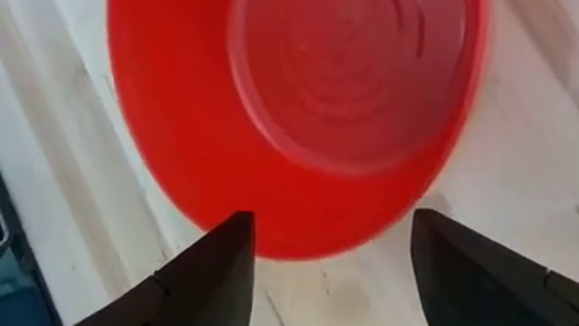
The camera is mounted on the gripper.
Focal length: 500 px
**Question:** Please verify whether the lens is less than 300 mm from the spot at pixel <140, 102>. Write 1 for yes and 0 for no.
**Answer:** 1

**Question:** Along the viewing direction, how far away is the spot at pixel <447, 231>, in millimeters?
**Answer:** 93

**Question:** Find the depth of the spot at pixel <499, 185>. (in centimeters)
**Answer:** 13.8

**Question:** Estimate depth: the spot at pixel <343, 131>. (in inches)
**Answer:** 6.4

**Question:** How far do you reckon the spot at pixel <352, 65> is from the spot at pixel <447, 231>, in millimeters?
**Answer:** 79

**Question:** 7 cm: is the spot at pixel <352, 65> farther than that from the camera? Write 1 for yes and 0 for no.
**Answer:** 1

